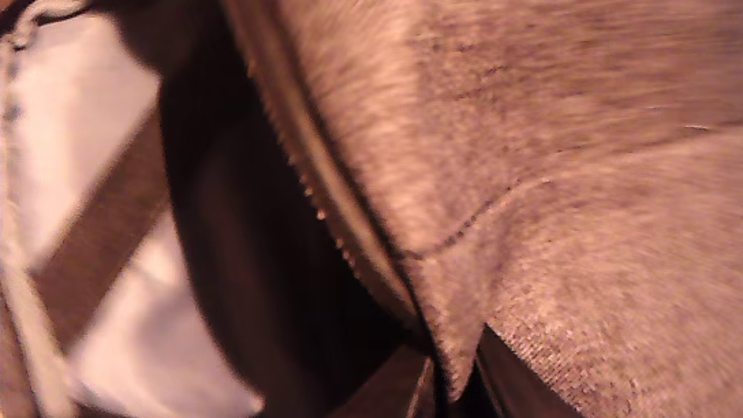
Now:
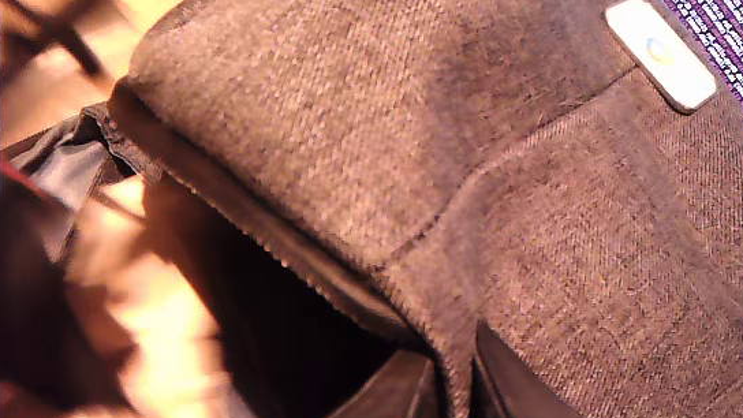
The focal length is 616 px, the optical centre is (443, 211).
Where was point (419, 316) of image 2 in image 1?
moved
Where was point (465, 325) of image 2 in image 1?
moved
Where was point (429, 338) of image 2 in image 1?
moved
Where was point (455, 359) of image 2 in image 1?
moved
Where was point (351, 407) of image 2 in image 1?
on the gripper
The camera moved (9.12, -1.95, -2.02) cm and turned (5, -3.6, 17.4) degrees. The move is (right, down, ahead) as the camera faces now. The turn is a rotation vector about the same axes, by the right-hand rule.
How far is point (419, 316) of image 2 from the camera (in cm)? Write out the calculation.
In image 1: it moved, so can't triangulate
Depth ~ 10.9 cm
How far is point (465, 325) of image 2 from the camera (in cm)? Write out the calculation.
In image 1: it moved, so can't triangulate
Depth ~ 11.5 cm
